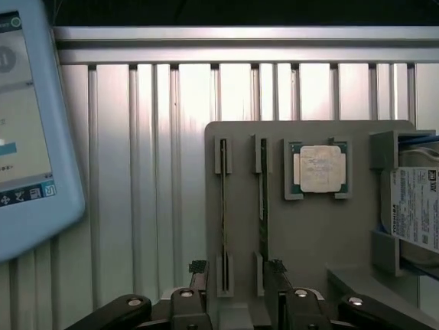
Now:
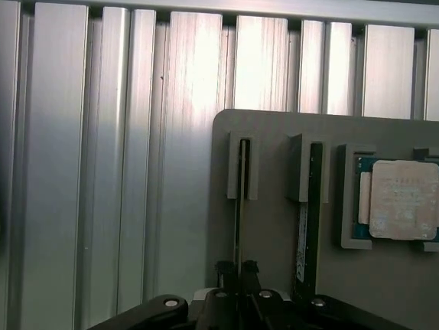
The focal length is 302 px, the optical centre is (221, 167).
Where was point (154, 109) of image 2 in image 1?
[172, 124]
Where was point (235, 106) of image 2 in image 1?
[220, 119]
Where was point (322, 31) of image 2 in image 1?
[272, 69]
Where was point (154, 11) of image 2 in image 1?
[168, 65]
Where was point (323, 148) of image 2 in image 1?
[266, 141]
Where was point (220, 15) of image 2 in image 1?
[209, 64]
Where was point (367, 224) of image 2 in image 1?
[299, 184]
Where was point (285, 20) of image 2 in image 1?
[249, 64]
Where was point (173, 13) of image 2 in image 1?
[180, 65]
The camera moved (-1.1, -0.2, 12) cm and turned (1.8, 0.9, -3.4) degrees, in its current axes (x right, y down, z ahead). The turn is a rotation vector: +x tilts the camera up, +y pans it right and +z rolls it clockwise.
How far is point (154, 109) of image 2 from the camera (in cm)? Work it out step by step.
Same point in image 1: (172, 124)
Lens distortion: small
Without the rotation = (172, 124) rotated by (-1.8, -0.9, 3.4) degrees = (170, 131)
Disparity in y = 131 - 109 = 22 px
Pixels from centre = 131 - 167 = -36 px
Depth = (focal length * move down - pixels from centre * move ahead) / disparity = (302 * (-0.2) - (-36) * 12) / 22 = (-60.4 - (-432)) / 22 = 371.6 / 22 = 16.9 cm
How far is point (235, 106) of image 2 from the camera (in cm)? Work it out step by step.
Same point in image 1: (220, 119)
Lens distortion: small
Without the rotation = (220, 119) rotated by (-1.8, -0.9, 3.4) degrees = (218, 129)
Disparity in y = 129 - 106 = 23 px
Pixels from centre = 129 - 167 = -38 px
Depth = (focal length * move down - pixels from centre * move ahead) / disparity = (302 * (-0.2) - (-38) * 12) / 23 = (-60.4 - (-456)) / 23 = 395.6 / 23 = 17.2 cm
